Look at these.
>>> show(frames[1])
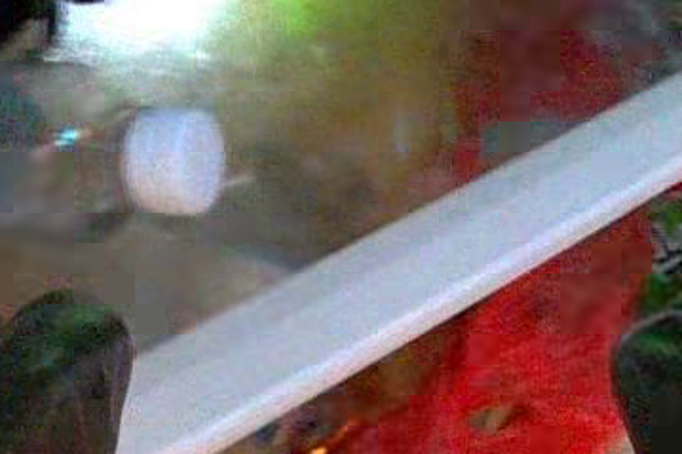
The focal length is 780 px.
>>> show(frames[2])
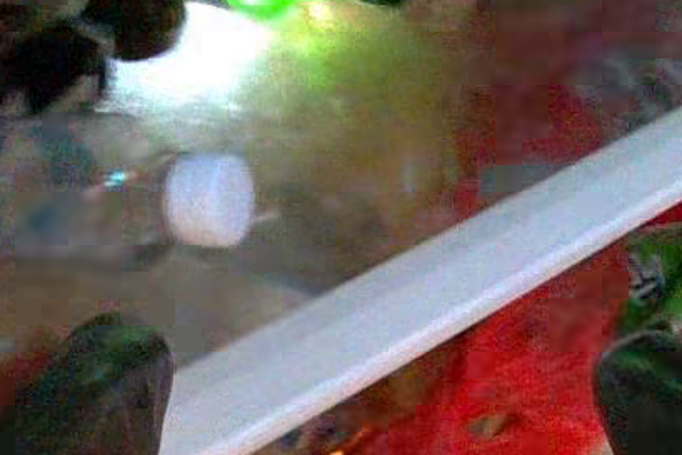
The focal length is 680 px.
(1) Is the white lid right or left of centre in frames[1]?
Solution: Left
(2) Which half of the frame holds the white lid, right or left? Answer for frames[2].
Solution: Left
